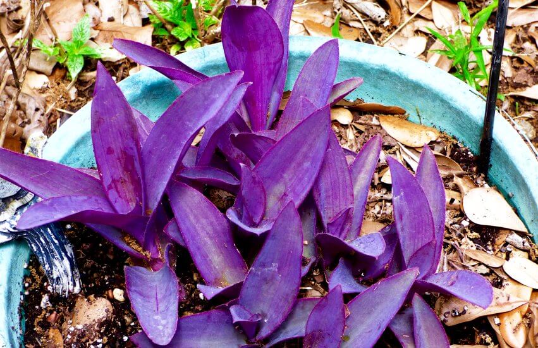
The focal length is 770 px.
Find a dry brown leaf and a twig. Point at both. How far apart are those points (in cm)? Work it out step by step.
Dry brown leaf: pixel (473, 310), depth ≈ 53.1 cm
Twig: pixel (363, 23), depth ≈ 77.8 cm
Difference across the image ≈ 25.0 cm
Depth difference = 77.8 − 53.1 = 24.7 cm
Distance = √(difference across the image² + depth difference²) = √(25.0² + 24.7²) = 35.1 cm
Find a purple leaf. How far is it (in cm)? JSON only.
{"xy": [116, 144], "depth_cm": 51.0}
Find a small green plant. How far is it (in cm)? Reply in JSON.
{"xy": [72, 48], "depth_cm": 72.7}
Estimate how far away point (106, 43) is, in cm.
75.2
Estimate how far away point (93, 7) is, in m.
0.780
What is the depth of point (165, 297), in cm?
49.5
